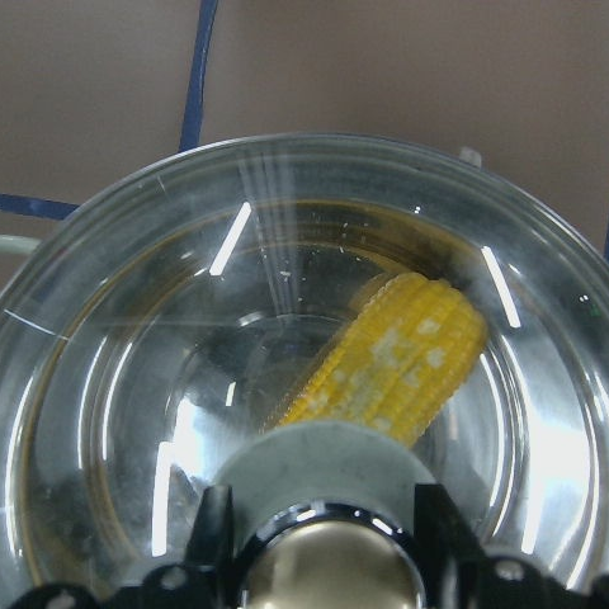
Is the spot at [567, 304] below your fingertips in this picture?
No.
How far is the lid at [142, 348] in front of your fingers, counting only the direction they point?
The lid at [142, 348] is 10.2 centimeters ahead.
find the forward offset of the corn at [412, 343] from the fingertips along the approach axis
7.4 centimeters along the approach axis.
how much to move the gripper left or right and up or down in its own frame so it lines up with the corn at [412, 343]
It's 4.0 centimeters right and 3.5 centimeters up.
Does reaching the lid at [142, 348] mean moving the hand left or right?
Left!
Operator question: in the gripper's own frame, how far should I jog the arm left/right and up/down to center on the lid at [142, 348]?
You'd move 7.2 centimeters left and 2.7 centimeters up.
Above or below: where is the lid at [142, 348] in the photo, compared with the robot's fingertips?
The lid at [142, 348] appears above the robot's fingertips in the photo.
